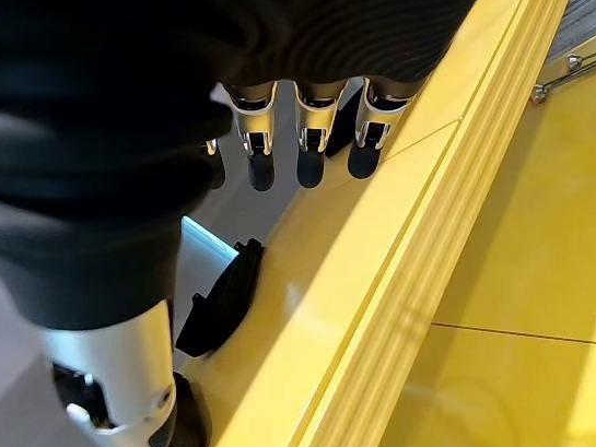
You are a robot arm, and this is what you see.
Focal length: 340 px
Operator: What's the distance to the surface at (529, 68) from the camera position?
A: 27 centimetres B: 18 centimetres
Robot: A: 27 centimetres
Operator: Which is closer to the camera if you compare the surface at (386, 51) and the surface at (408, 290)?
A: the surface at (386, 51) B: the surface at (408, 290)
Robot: A: the surface at (386, 51)
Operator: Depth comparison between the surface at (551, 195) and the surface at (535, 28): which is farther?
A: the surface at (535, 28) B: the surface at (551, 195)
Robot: B: the surface at (551, 195)
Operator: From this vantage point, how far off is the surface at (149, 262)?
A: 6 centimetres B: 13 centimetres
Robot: A: 6 centimetres
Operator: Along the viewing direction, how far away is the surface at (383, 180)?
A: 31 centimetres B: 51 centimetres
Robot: A: 31 centimetres
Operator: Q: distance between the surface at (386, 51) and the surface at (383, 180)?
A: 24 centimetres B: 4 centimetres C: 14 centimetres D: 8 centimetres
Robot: A: 24 centimetres
